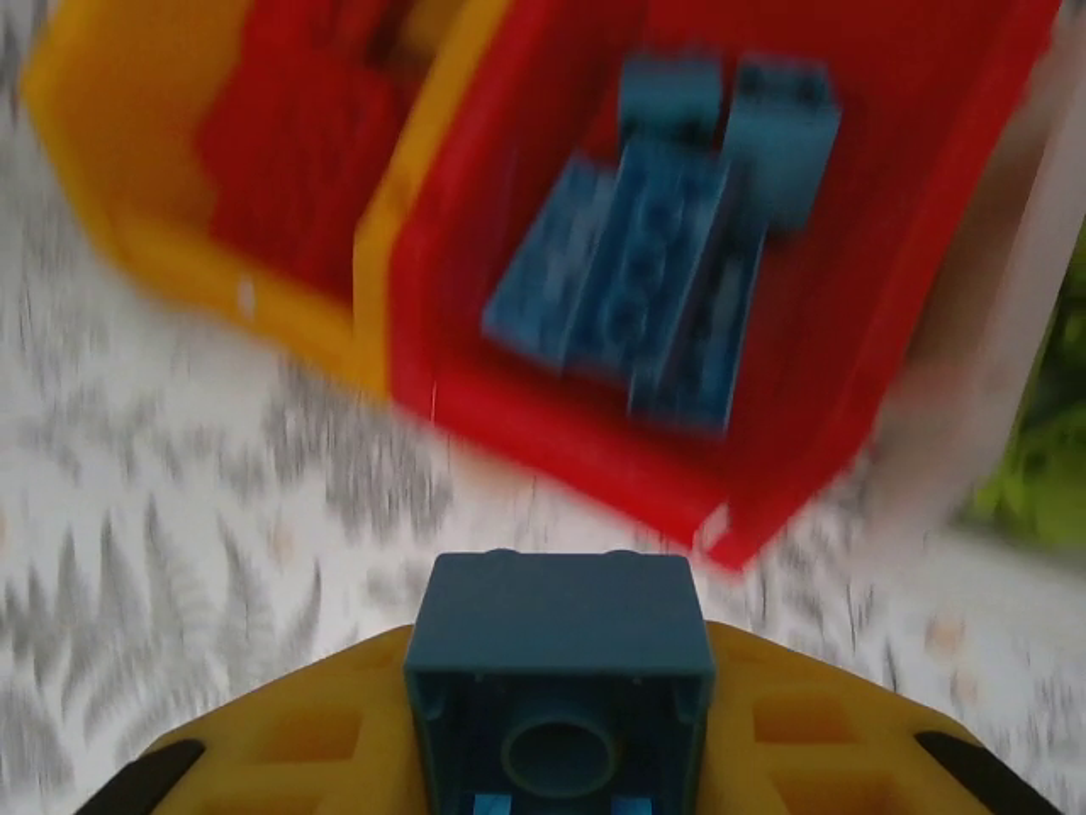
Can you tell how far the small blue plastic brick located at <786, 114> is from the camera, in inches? about 7.5 inches
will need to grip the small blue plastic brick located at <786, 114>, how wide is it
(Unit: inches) about 1.2 inches
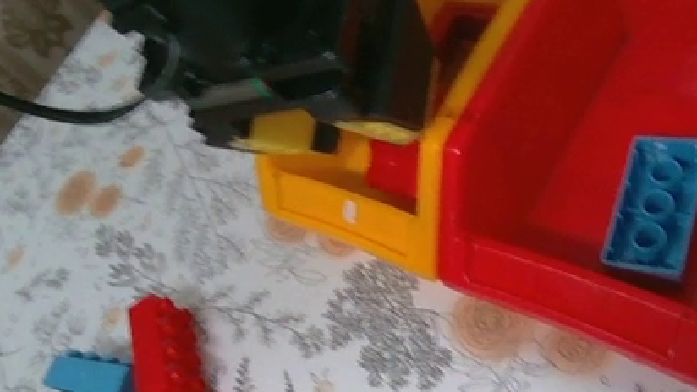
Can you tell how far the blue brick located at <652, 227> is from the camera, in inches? about 10.6 inches
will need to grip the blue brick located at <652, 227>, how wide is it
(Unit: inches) about 1.2 inches
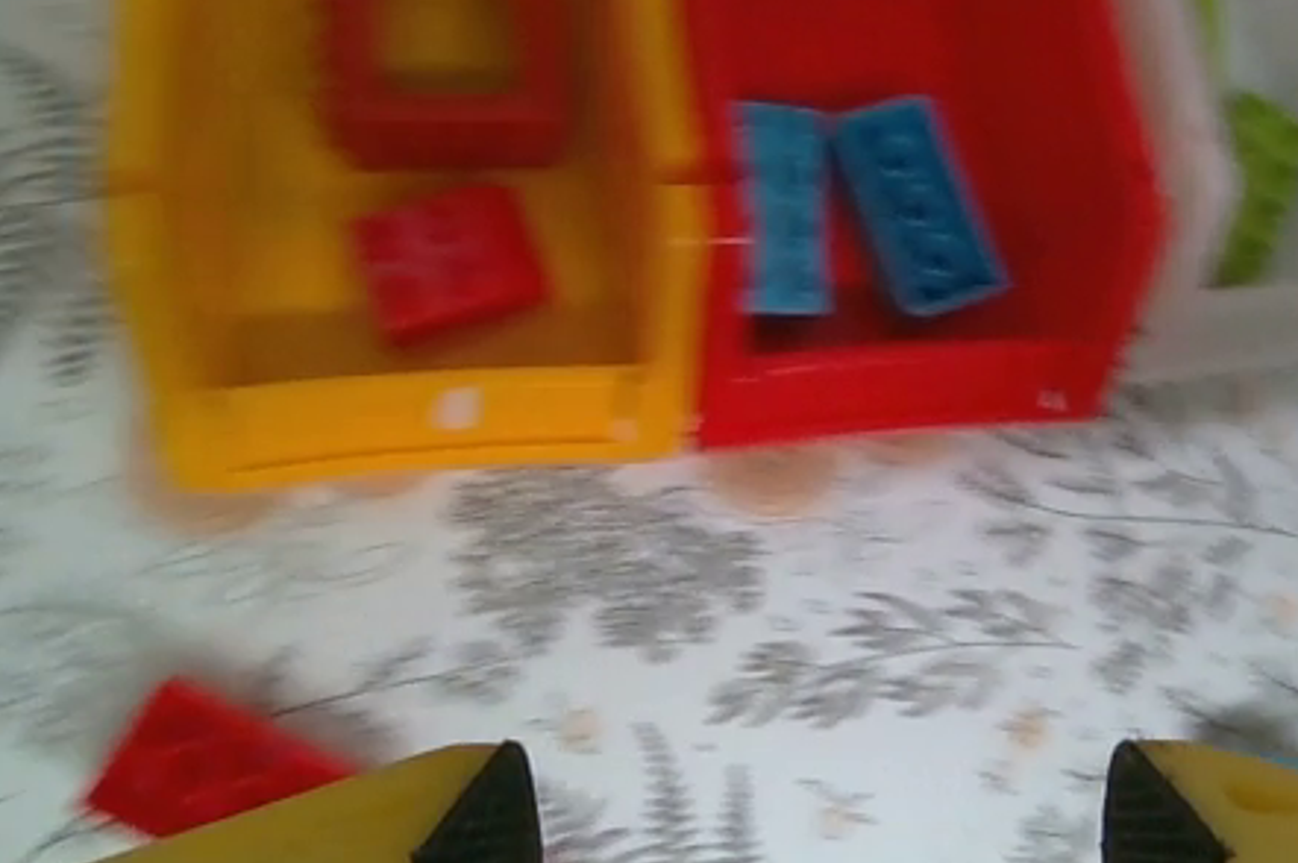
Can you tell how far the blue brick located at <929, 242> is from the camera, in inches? about 13.1 inches
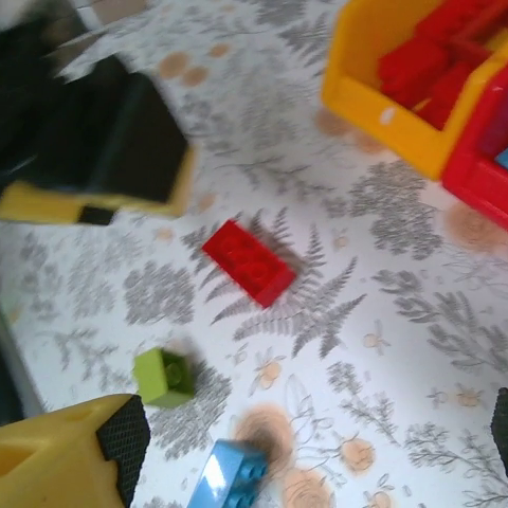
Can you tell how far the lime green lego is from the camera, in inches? about 10.0 inches
